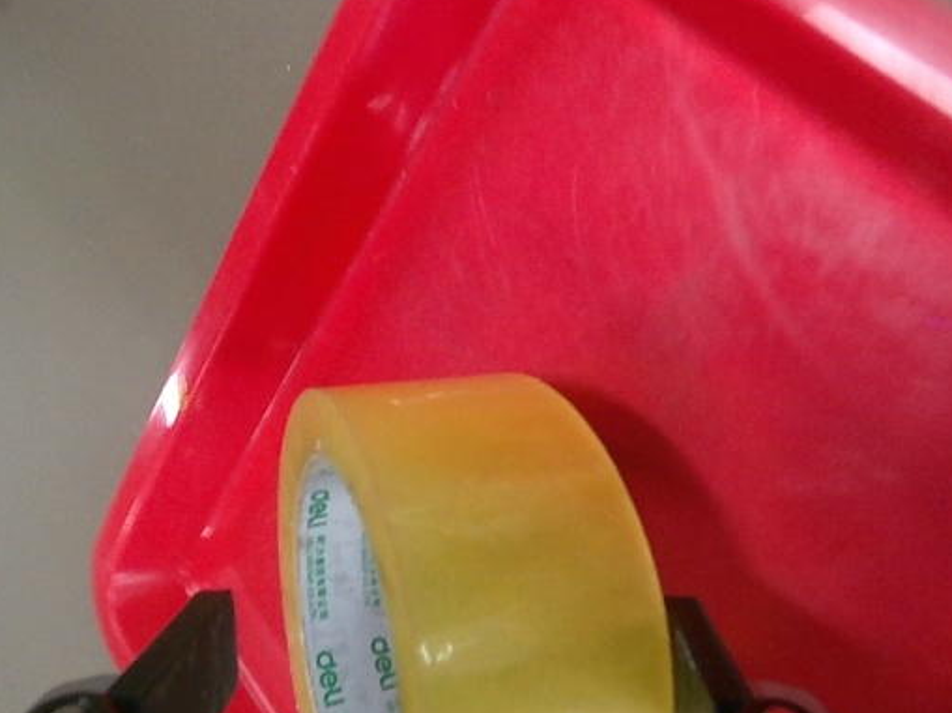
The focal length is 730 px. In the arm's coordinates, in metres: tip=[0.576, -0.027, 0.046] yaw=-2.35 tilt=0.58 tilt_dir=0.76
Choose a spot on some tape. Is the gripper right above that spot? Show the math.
Tape: pixel (481, 640)
Going straight down, the gripper lands at: (556, 546)
Error right in the picture ≈ 0.029 m (as if seen from straight overhead; perspective puts the point's pixel left of the landing spot)
Error up in the picture ≈ 0.016 m (as if seen from straight overhead; perspective puts the point's pixel below the landing spot)
Picture right, in the arm's axes = (cos(yaw), sin(yaw)) = (cos(-2.35), sin(-2.35)) = (-0.703, -0.711)
Picture up, in the arm's axes = (-sin(yaw), cos(yaw)) = (0.711, -0.703)
Move = error right * picture right + error up * picture up = 0.029 * (-0.703, -0.711) + 0.016 * (0.711, -0.703) = (-0.009, -0.032) m
New position = tip + move = (0.576, -0.027) + (-0.009, -0.032) = (0.567, -0.059) m
Distance to move = sqrt((-0.009)^2 + (-0.032)^2) = 0.033 m
Lined up (within 0.02 m)? 0.033 >= 0.02, so no
